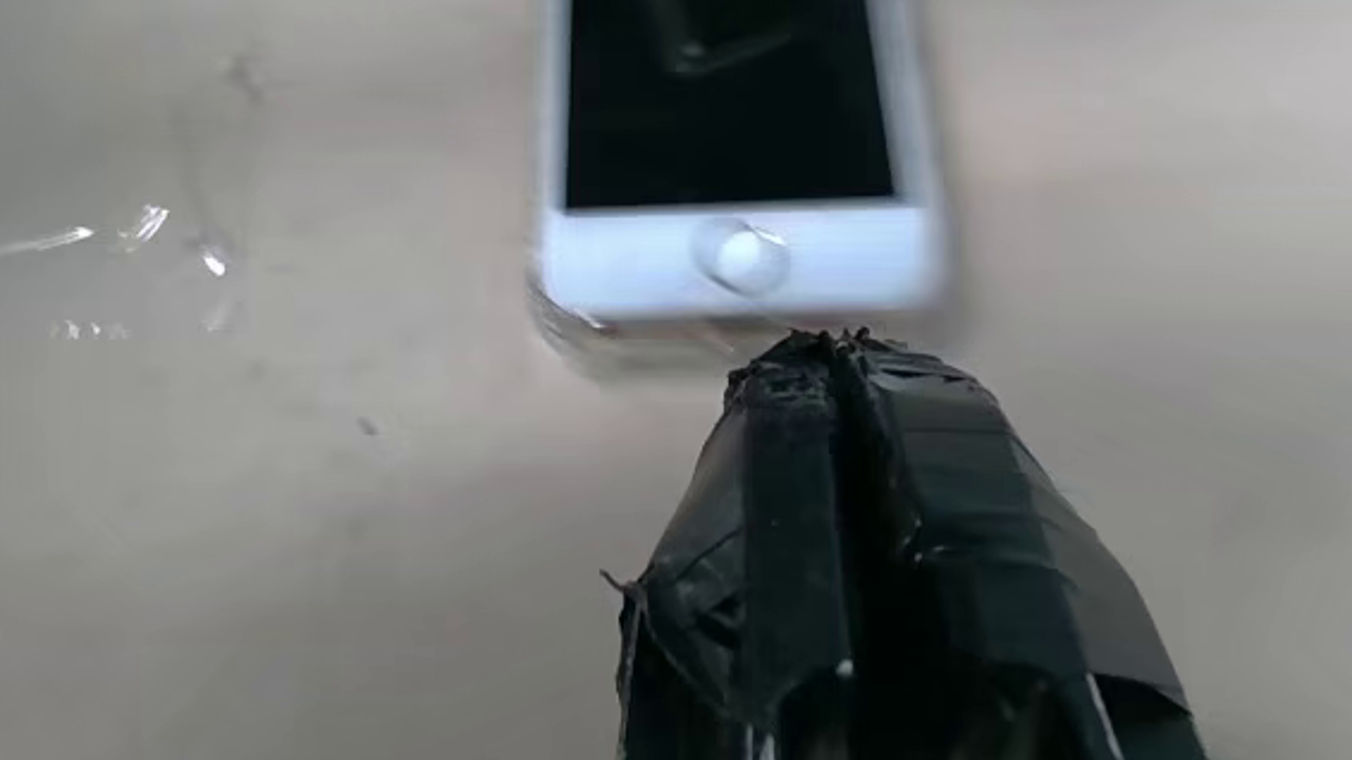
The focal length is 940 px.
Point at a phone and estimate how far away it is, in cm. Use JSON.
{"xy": [739, 168], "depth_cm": 14.5}
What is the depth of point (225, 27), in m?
0.15
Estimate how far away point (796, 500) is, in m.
0.06
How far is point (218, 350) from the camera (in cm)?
13.7
